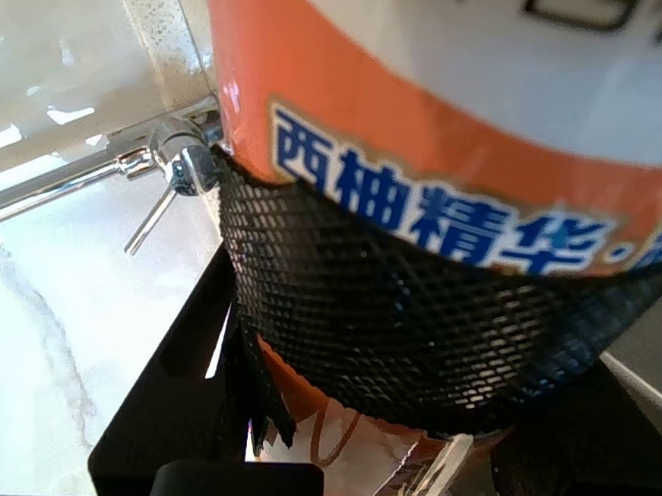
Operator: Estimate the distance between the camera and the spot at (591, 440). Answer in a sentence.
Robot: From the lens, the spot at (591, 440) is about 77 millimeters away.
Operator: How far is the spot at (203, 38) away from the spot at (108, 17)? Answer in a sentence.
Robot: Taking depth into account, the spot at (203, 38) and the spot at (108, 17) are 83 millimeters apart.
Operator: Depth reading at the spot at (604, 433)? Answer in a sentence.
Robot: The spot at (604, 433) has a depth from the camera of 78 millimeters.
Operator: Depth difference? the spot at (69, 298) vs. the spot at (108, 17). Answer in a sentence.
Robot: The distance from the camera to the spot at (69, 298) exceeds that to the spot at (108, 17) by 125 millimeters.
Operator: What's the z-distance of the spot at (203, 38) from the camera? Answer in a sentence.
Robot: The spot at (203, 38) is at a depth of 450 millimeters.
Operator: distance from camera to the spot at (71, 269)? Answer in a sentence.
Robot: Seen from the camera, the spot at (71, 269) lies at a depth of 537 millimeters.
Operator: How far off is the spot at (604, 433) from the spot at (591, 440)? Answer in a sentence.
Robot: Going straight from the spot at (591, 440) to the spot at (604, 433) covers 3 millimeters.
